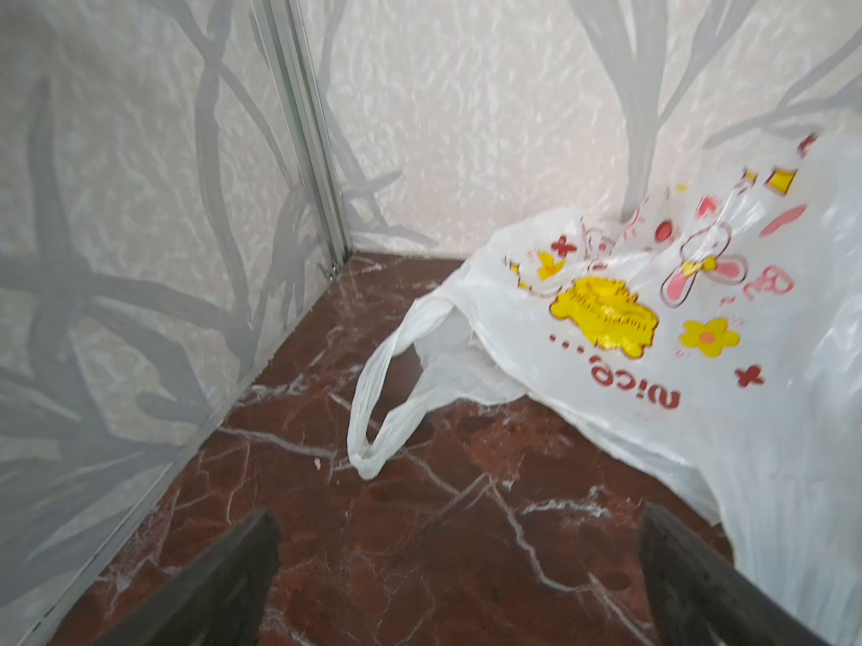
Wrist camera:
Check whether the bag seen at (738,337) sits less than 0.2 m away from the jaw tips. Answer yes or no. No
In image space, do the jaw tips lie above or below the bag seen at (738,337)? Below
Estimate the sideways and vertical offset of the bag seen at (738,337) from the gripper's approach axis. Right by 0.221 m and down by 0.050 m
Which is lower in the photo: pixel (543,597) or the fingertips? Pixel (543,597)
